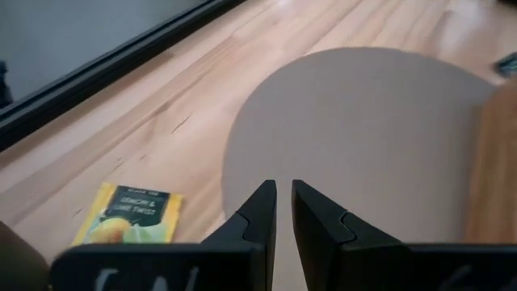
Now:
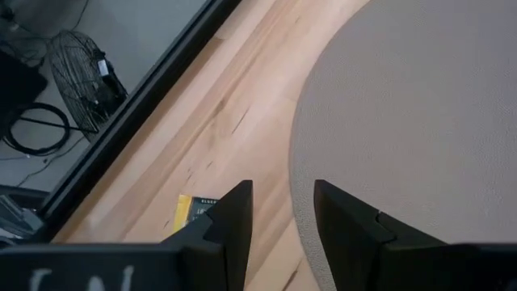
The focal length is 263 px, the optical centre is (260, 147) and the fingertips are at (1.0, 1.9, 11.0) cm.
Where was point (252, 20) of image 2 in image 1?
[205, 46]
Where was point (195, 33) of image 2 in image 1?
[151, 42]
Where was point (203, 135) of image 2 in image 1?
[141, 129]
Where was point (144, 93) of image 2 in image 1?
[81, 78]
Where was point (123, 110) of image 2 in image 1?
[50, 88]
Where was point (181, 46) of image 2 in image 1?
[131, 49]
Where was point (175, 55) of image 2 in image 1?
[123, 55]
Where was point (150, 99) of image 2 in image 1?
[86, 87]
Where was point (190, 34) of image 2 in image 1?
[145, 41]
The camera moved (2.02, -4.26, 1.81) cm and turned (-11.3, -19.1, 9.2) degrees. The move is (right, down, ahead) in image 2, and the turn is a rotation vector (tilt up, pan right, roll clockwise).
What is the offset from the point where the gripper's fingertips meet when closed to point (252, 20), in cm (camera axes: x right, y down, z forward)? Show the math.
In image 1: (205, 46)
Lens distortion: small
With the camera's turn undone = (205, 46) rotated by (11.3, 19.1, -9.2) degrees = (271, -12)
Shift in y = -12 − 20 = -32 px
Pixels from centre = -12 − 147 = -159 px
Depth = (focal length × move down − pixels from centre × move ahead) ÷ shift = (263 × (-4.26) − (-159) × 1.81) ÷ (-32) = (-1120.38 − (-287.79)) ÷ (-32) = -832.59 ÷ (-32) = 26.0 cm
Right of the camera = (x − centre x) × depth ÷ focal length = (252 − 260) × 26.0 ÷ 263 = -0.8 cm
Down from the camera = (y − centre y) × depth ÷ focal length = (20 − 147) × 26.0 ÷ 263 = -12.6 cm
Offset = (right, down, depth) − fingertips = (-0.8, -12.6, 26.0) − (1.0, 1.9, 11.0) = (-1.8, -14.5, 15.0) cm
If I closed now, would that point be between the fingertips? no
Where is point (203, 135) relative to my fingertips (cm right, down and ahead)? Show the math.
In image 1: (141, 129)
Lens distortion: small
With the camera's turn undone = (141, 129) rotated by (11.3, 19.1, -9.2) degrees = (229, 91)
Shift in y = 91 − 135 = -44 px
Pixels from centre = 91 − 147 = -56 px
Depth = (focal length × move down − pixels from centre × move ahead) ÷ shift = (263 × (-4.26) − (-56) × 1.81) ÷ (-44) = (-1120.38 − (-101.36)) ÷ (-44) = -1019.02 ÷ (-44) = 23.2 cm
Right of the camera = (x − centre x) × depth ÷ focal length = (203 − 260) × 23.2 ÷ 263 = -5.0 cm
Down from the camera = (y − centre y) × depth ÷ focal length = (135 − 147) × 23.2 ÷ 263 = -1.1 cm
Offset = (right, down, depth) − fingertips = (-5.0, -1.1, 23.2) − (1.0, 1.9, 11.0) = (-6.0, -3.0, 12.2) cm
If I closed now, would that point be between the fingertips? no
